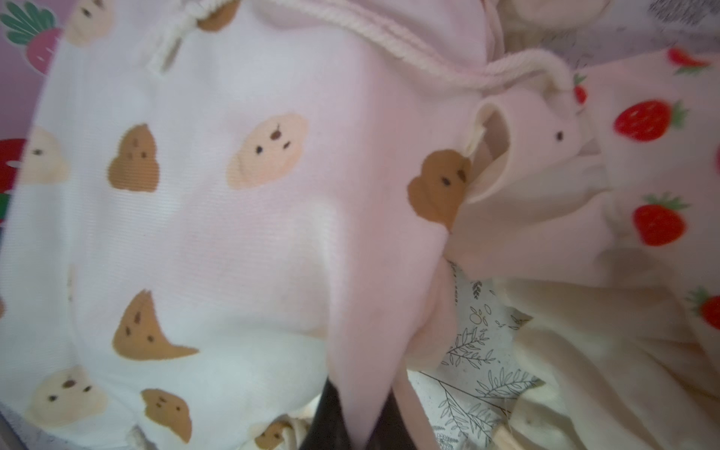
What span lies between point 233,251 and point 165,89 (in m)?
0.09

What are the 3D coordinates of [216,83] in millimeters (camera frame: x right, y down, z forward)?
(-61, -57, 111)

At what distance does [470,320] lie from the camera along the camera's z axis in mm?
182

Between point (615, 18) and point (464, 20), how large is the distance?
0.590 feet

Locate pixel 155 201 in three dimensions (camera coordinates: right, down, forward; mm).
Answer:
(-96, -9, 121)

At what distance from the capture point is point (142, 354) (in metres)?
0.11

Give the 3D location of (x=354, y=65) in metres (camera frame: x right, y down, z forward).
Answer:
(-0.001, -0.051, 0.088)

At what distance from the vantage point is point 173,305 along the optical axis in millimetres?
103

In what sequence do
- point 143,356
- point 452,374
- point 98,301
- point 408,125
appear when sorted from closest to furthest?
point 408,125, point 143,356, point 98,301, point 452,374

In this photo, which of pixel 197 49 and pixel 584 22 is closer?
pixel 197 49

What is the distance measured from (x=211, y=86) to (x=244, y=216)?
2.44 inches

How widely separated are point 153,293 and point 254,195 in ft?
0.22

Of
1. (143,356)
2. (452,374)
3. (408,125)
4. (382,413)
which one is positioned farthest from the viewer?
(452,374)

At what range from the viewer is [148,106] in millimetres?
130

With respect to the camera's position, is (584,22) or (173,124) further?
(584,22)

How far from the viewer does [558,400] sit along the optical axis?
158 mm

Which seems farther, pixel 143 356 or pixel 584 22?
pixel 584 22

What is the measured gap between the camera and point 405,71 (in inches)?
3.74

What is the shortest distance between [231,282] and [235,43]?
94mm

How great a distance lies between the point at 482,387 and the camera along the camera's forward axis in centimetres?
17.4

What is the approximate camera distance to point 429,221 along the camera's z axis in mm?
86

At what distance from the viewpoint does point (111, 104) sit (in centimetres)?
14.7

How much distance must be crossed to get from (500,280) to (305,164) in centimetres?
15.2
